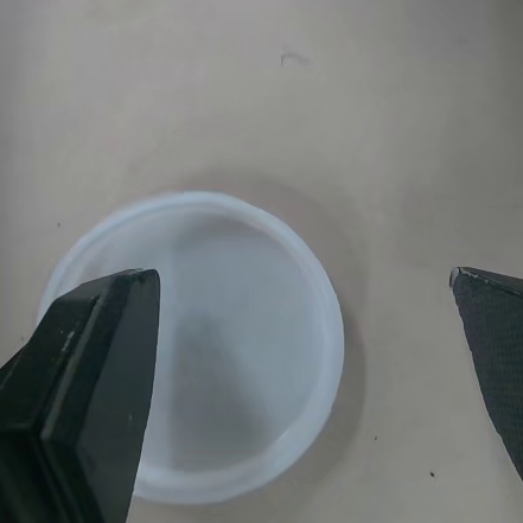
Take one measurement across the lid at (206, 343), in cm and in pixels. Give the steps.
Real span ≈ 7.3 cm
Endpoints: (128, 205), (281, 473)
Apparent span = √((281 - 128)² + (473 - 205)²) = 309 px
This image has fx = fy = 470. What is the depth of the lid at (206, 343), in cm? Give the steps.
Distance from the camera = focal length · real span / apparent span = 470 · 7.3 / 309 = 11.1 cm
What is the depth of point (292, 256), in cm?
11.4
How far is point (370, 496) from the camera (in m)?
0.107
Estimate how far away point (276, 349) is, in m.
0.109
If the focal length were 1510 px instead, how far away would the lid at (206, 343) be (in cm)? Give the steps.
Distance from the camera = focal length · real span / apparent span = 1510 · 7.3 / 309 = 35.7 cm
